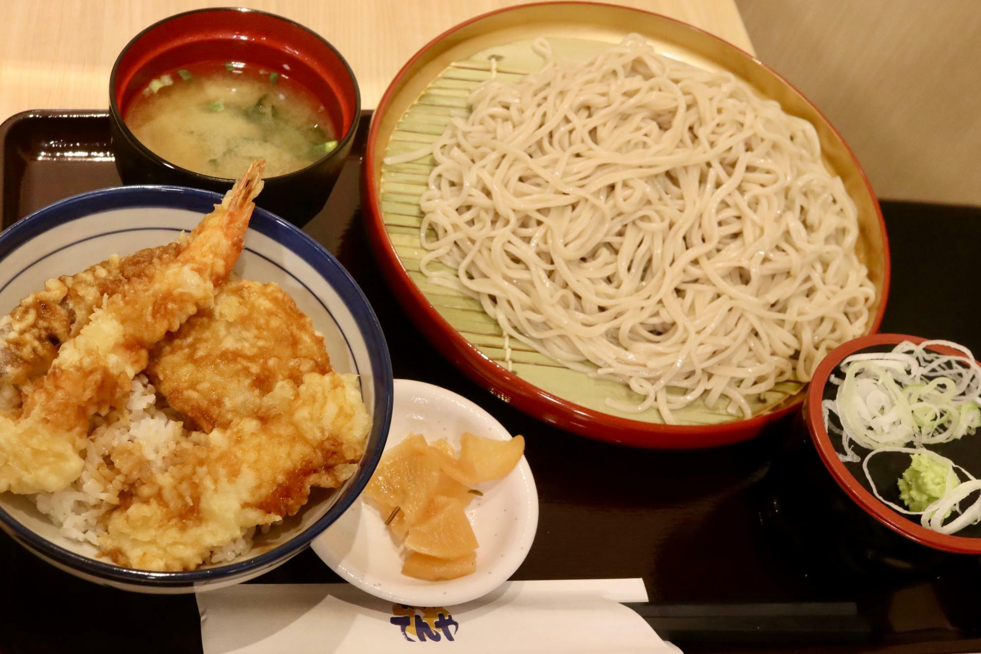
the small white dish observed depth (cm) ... 40
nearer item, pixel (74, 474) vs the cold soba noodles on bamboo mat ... pixel (74, 474)
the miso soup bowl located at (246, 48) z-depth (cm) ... 44
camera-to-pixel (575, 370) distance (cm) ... 44
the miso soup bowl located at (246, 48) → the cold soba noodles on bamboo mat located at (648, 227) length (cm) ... 20
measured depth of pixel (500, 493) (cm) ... 40
